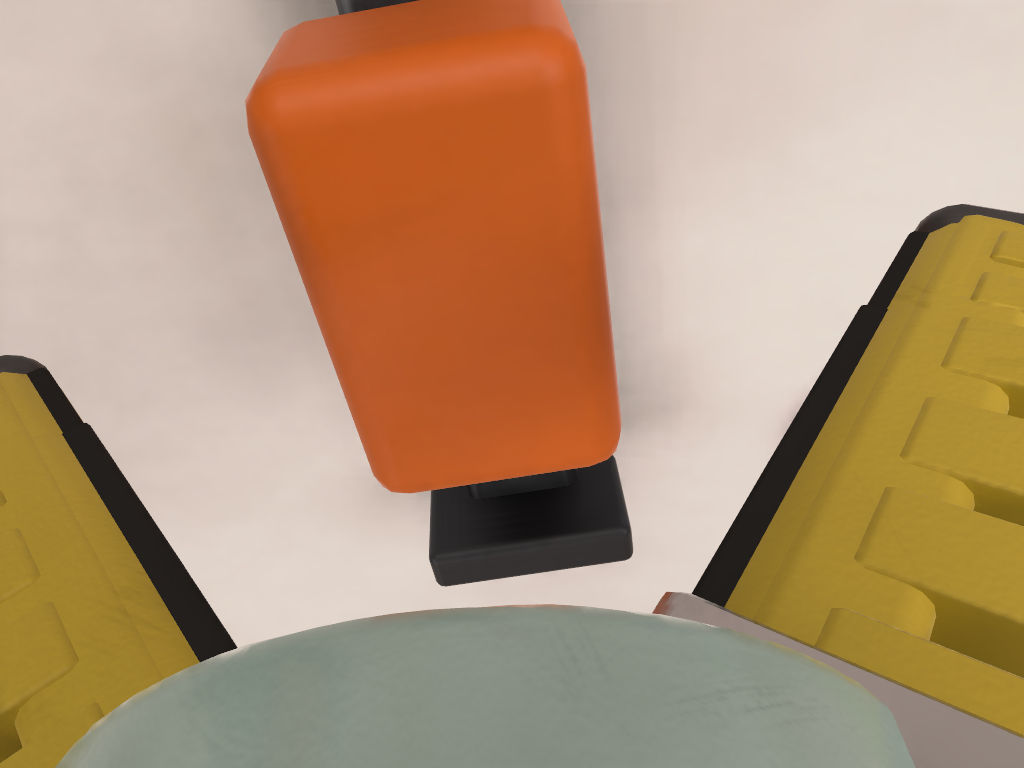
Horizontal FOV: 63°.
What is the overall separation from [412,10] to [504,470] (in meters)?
0.089

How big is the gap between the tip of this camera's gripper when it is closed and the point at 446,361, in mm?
37

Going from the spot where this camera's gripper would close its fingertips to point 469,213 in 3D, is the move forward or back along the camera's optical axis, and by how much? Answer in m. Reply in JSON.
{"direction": "forward", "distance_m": 0.018}

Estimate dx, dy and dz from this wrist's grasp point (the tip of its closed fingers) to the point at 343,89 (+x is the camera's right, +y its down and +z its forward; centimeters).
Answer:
(-2.1, -4.3, 0.7)

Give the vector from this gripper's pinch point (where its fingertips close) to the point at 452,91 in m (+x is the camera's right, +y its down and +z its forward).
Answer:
(-0.005, -0.042, 0.006)

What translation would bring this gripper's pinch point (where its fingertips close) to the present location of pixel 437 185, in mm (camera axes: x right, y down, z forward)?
(-8, -30, 15)

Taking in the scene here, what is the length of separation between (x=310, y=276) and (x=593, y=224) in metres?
0.050

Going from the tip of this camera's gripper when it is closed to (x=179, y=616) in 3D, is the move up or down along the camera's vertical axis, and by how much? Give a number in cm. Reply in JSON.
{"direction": "down", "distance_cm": 2.3}

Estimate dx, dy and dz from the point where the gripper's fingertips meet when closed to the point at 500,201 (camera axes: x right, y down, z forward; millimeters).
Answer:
(2, -28, 17)

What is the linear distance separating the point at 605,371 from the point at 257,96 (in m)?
0.079

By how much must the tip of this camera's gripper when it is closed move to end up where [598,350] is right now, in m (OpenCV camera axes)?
(0.021, -0.005, 0.039)

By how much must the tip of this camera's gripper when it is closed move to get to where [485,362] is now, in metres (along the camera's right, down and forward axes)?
(-0.001, -0.002, 0.037)

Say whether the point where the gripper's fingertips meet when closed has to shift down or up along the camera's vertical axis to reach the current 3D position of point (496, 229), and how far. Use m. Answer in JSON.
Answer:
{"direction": "up", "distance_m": 0.024}

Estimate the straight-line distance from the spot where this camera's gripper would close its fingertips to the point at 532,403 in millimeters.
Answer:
45

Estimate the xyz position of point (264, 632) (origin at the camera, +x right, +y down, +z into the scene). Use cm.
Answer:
(-10.2, 10.3, 34.2)

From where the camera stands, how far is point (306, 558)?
0.316 metres

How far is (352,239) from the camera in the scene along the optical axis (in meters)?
0.138

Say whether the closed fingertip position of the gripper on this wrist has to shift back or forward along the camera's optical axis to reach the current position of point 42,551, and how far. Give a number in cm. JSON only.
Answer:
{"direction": "back", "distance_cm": 3.8}

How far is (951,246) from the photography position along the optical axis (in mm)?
95

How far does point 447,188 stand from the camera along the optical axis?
0.134m
